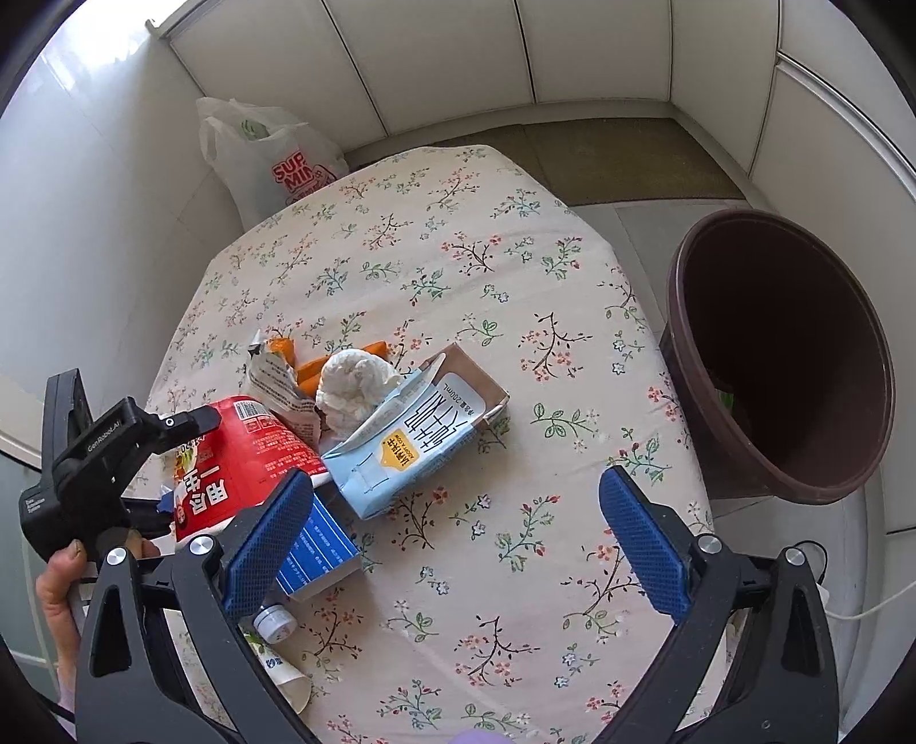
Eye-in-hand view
Question: To land on the blue box @ (322,556), should the light blue carton @ (446,399) move up or down on screen?
Answer: Down

Question: Is the light blue carton @ (446,399) narrow enough for gripper fingers that max out at 4.4 inches? Answer yes or no.
Answer: Yes

